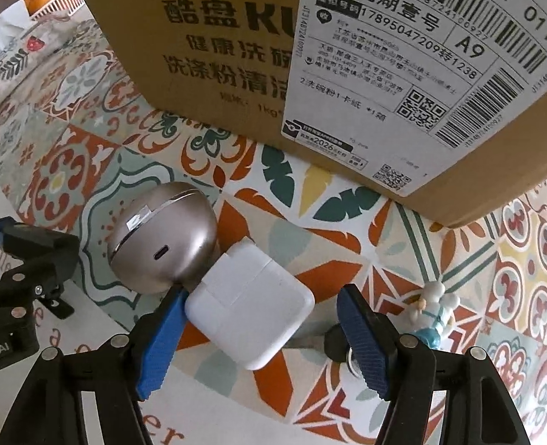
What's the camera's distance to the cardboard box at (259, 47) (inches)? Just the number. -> 3.2
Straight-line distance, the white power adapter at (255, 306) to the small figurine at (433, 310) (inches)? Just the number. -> 3.5
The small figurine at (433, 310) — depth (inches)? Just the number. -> 4.3
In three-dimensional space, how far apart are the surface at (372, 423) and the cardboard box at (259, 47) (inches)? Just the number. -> 7.4
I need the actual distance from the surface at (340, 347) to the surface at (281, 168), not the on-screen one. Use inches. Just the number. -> 4.1
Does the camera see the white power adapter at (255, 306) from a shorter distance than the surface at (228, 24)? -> No.
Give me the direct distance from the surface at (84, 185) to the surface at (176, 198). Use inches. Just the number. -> 4.1
